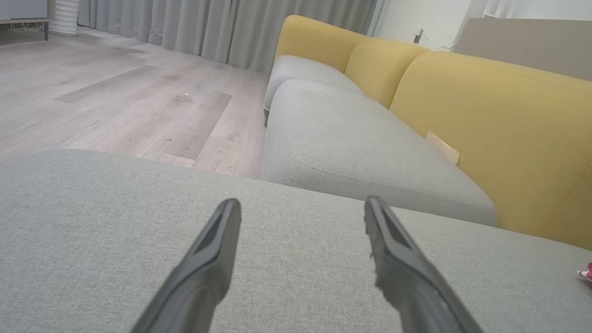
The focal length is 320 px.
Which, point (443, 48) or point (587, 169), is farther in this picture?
point (443, 48)

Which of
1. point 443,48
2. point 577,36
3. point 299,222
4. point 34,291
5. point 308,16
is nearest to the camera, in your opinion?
point 34,291

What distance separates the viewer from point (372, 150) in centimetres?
80.0

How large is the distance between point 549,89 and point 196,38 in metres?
3.473

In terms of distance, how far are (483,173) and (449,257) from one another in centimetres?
63.4

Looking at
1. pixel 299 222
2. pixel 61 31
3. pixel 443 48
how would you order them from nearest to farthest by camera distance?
pixel 299 222 < pixel 443 48 < pixel 61 31

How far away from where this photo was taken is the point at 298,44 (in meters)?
2.851

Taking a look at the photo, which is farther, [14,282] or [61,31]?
[61,31]

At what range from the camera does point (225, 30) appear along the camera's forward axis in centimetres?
354.0

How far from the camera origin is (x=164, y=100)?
6.215 ft

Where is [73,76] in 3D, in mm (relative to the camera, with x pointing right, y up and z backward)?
(-1291, 521, -1854)

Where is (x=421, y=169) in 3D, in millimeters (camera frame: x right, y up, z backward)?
(312, -8, -790)

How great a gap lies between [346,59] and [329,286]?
9.089ft

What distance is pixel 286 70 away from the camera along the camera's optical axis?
1.931 metres

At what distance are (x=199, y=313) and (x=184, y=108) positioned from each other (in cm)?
192.9

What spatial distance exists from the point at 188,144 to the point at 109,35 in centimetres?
278.9

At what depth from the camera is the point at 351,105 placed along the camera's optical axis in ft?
4.226

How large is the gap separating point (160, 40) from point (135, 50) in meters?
0.617

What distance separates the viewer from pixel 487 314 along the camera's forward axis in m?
0.310

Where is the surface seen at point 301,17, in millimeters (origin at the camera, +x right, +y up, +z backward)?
(46, 1301, -2837)

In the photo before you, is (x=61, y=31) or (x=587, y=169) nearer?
(x=587, y=169)

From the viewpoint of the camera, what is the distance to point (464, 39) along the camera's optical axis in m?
1.766

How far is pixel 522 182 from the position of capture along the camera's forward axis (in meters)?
0.776
